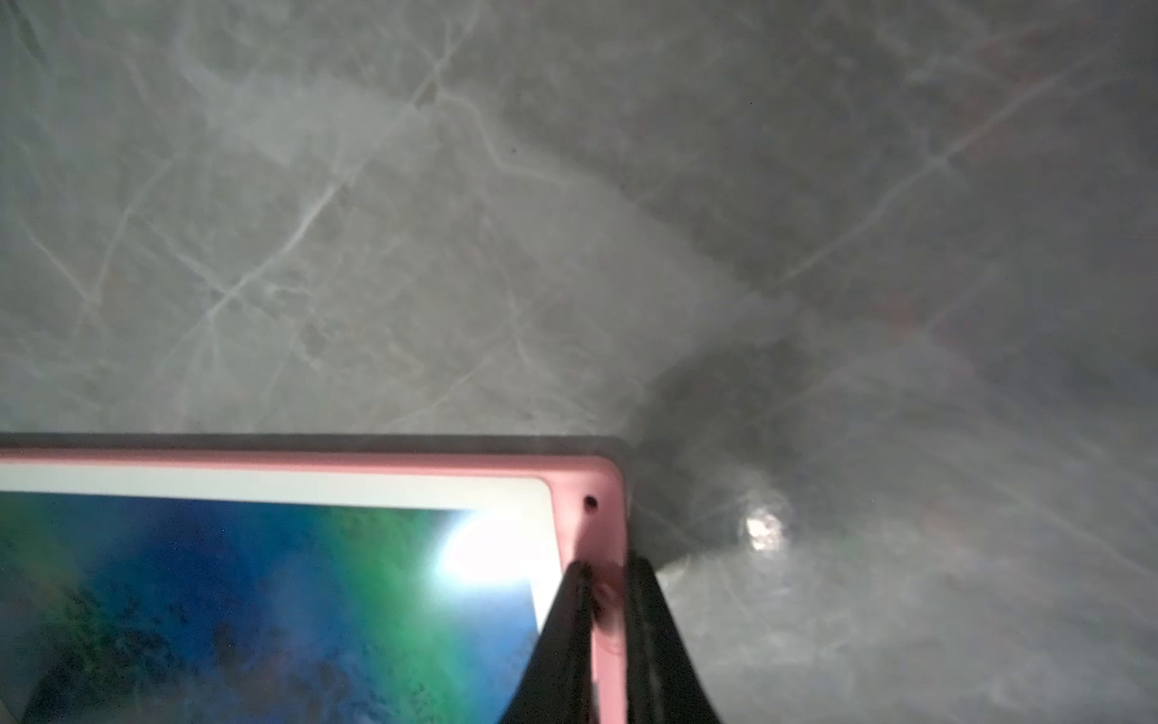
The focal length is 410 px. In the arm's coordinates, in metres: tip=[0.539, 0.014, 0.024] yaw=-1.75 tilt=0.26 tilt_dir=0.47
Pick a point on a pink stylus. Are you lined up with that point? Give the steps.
Pink stylus: pixel (610, 633)
Where the gripper would land: (587, 588)
Error right in the picture ≈ 0.005 m
Error up in the picture ≈ -0.012 m
Picture right, in the arm's axes = (cos(yaw), sin(yaw)) = (cos(-1.75), sin(-1.75)) = (-0.178, -0.984)
Picture up, in the arm's axes = (-sin(yaw), cos(yaw)) = (0.984, -0.178)
Move = error right × picture right + error up × picture up = 0.005 × (-0.178, -0.984) + (-0.012) × (0.984, -0.178) = (-0.013, -0.003) m
New position = tip + move = (0.539, 0.014) + (-0.013, -0.003) = (0.526, 0.011) m
Length of the move = √((-0.013)² + (-0.003)²) = 0.013 m
Lined up (within 0.02 m)? 0.013 < 0.02, so yes
